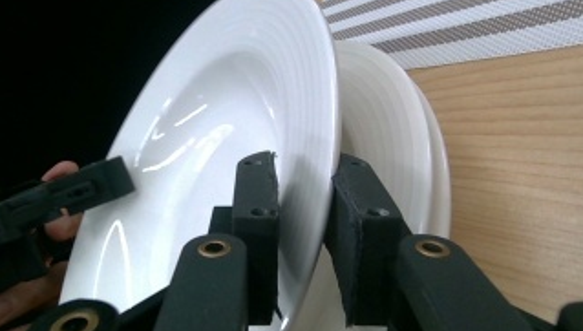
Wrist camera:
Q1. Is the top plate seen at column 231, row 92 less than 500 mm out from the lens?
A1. yes

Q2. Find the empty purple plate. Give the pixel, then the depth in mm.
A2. I can't spot any empty purple plate.

